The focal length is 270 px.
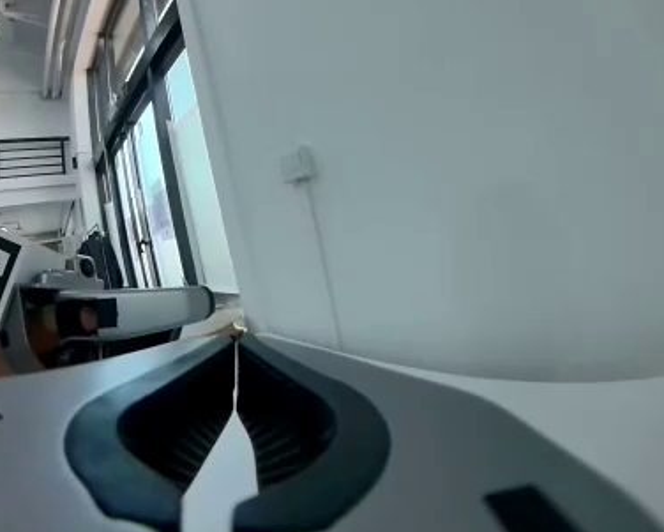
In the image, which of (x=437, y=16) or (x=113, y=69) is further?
(x=113, y=69)

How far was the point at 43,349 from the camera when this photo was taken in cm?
11.3

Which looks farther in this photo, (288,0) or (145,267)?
(145,267)

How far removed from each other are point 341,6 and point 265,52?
263 mm

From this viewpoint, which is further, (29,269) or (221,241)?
(221,241)

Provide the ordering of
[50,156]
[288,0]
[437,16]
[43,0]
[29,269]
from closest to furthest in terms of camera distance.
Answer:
[29,269]
[437,16]
[288,0]
[43,0]
[50,156]

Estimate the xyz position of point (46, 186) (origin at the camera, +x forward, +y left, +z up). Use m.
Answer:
(2.678, 4.742, 1.143)

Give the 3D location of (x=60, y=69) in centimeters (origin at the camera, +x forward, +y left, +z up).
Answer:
(211.1, 437.4, 320.6)

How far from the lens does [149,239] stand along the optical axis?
200.4 centimetres

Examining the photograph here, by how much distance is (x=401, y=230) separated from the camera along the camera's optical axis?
0.59 m

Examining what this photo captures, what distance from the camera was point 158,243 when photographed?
76.66 inches

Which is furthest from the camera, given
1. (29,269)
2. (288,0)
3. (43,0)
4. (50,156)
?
(50,156)

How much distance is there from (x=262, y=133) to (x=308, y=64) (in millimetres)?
238

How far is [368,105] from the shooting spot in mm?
533

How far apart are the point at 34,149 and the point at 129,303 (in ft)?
18.69

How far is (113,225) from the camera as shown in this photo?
102.22 inches

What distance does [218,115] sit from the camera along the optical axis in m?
0.76

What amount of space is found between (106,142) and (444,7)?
134.61 inches

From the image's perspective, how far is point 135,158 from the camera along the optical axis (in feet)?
6.22

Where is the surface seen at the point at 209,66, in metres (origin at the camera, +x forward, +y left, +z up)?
(0.717, 0.406, 0.722)

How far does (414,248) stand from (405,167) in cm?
16.9

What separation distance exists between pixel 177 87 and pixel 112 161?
1809 millimetres

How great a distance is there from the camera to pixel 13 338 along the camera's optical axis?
0.310ft
